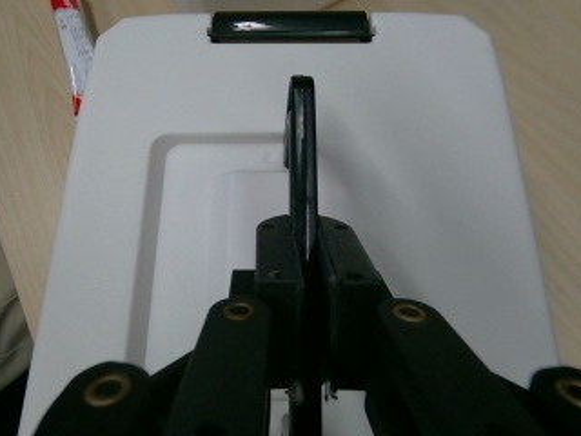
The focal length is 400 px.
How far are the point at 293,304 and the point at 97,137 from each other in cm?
12.2

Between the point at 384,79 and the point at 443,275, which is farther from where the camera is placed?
the point at 384,79

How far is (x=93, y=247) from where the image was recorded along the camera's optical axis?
0.428 feet

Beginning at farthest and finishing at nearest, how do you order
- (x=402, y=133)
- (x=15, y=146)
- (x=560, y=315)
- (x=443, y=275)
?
1. (x=15, y=146)
2. (x=560, y=315)
3. (x=402, y=133)
4. (x=443, y=275)

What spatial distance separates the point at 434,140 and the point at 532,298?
0.063 m

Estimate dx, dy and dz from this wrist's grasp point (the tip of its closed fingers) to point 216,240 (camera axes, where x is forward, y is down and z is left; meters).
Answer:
(0.024, 0.001, 0.026)

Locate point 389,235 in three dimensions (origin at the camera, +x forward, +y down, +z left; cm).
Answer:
(13.5, 0.6, -3.3)

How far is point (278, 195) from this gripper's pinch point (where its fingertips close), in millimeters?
32

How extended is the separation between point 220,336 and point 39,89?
1.014 feet

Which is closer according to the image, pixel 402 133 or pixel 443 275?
pixel 443 275

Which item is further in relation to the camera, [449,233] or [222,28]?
[222,28]

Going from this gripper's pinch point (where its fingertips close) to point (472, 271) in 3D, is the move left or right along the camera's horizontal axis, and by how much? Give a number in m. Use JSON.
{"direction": "right", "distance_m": 0.056}

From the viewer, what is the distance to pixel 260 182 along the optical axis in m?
0.144

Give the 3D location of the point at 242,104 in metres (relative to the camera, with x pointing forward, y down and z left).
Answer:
(0.160, -0.046, 0.020)

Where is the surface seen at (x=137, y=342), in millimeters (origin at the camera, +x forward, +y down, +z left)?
(118, 38, 47)

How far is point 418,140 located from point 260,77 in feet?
0.224

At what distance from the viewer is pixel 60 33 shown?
0.920ft

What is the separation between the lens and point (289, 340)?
76 millimetres

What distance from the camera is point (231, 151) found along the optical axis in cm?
15.8

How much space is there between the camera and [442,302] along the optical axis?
12.2 centimetres

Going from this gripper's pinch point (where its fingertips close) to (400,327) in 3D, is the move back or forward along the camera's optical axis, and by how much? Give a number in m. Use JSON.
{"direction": "back", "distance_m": 0.046}

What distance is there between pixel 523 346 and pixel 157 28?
0.183 m

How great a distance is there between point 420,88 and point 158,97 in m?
0.106

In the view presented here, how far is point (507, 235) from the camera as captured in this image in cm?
13.2

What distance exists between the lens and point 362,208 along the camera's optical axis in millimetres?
140

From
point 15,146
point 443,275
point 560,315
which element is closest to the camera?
point 443,275

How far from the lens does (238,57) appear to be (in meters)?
0.167
